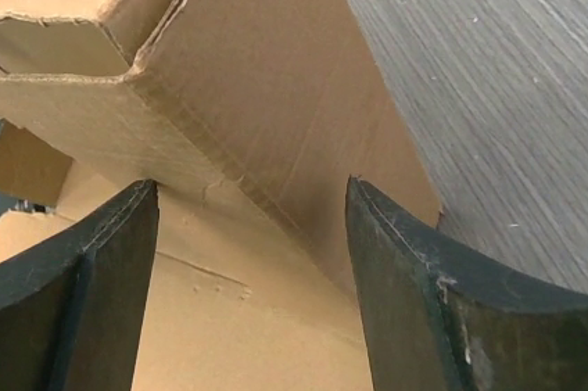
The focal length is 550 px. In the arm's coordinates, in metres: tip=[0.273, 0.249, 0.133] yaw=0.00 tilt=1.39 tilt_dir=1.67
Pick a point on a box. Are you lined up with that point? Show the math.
Box: at (174, 40)
Spot straight below the gripper: (246, 188)
Gap right in the picture ≈ 0.019 m (measured parallel to the ground, though from here the point appears left of the landing spot)
Gap up in the picture ≈ 0.003 m
Picture right, in the arm's axes = (cos(yaw), sin(yaw)) = (cos(0.00), sin(0.00)) = (1.000, 0.000)
Picture up, in the arm's axes = (-sin(yaw), cos(yaw)) = (0.000, 1.000)
Move = gap right × picture right + gap up × picture up = 0.019 × (1.000, 0.000) + 0.003 × (0.000, 1.000) = (0.019, 0.003) m
Goal = tip + move = (0.273, 0.249) + (0.019, 0.003) = (0.292, 0.252) m
Distance to move = √(0.019² + 0.003²) = 0.019 m
Lined up (within 0.02 m)? 0.019 < 0.02, so yes
